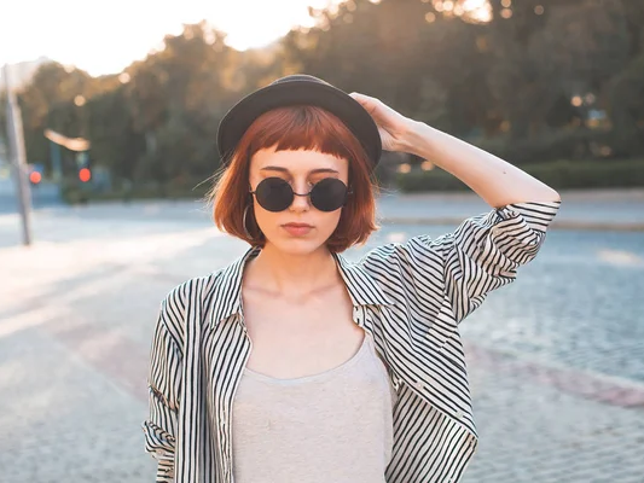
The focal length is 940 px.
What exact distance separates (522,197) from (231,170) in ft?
2.21

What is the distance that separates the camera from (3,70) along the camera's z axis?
25812 millimetres

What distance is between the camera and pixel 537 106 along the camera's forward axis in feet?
97.2

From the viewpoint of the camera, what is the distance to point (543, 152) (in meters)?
29.1

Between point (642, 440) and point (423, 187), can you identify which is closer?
point (642, 440)

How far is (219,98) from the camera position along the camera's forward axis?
54.9m

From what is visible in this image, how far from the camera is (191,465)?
6.51 feet

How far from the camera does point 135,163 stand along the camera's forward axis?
6428 cm

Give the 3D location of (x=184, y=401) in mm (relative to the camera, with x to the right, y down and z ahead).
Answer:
(-289, 336, 1981)

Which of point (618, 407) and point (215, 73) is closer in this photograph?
point (618, 407)

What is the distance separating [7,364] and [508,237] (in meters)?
7.78

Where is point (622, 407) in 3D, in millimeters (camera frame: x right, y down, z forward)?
(1954, 1079, 6100)

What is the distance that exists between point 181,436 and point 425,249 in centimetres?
70

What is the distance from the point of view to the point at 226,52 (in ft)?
187

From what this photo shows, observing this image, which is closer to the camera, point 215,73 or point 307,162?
point 307,162

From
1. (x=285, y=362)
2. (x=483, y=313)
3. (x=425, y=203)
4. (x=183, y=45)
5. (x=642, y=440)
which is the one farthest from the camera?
(x=183, y=45)

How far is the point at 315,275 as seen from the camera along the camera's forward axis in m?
2.08

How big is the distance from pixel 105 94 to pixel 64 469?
60.3 m

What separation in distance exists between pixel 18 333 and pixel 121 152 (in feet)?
177

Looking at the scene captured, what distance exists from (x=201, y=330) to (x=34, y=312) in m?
11.2

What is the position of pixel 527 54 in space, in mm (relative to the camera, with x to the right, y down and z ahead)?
(6185, -5621, 28301)

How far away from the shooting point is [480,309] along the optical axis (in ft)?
33.8

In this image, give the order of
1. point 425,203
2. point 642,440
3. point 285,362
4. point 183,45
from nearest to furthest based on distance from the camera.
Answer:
point 285,362 → point 642,440 → point 425,203 → point 183,45
